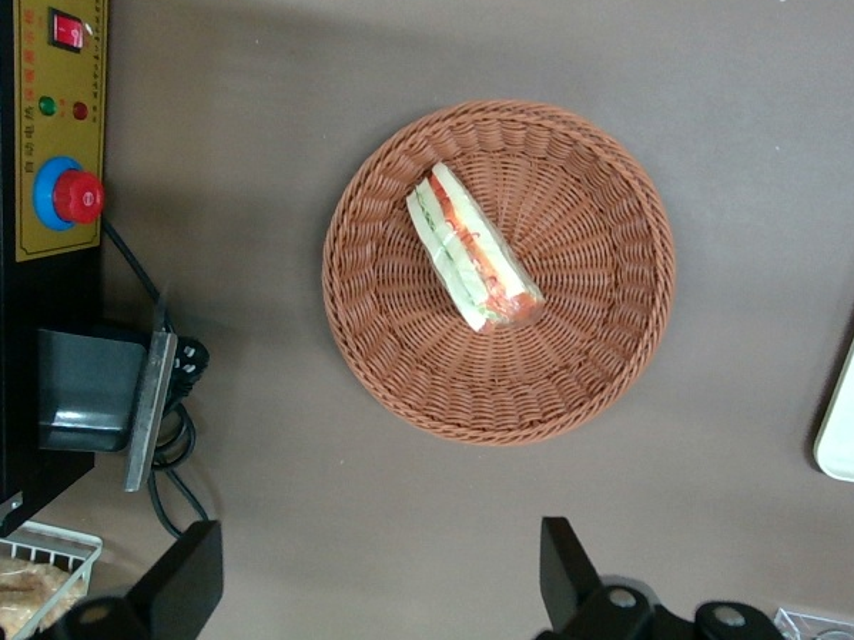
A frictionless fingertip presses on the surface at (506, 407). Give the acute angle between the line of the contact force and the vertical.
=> approximately 57 degrees
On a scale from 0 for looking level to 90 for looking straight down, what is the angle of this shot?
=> approximately 75 degrees
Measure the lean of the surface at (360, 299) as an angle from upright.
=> approximately 32 degrees
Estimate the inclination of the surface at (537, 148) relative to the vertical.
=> approximately 29 degrees
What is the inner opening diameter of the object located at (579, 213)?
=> approximately 0.276 m
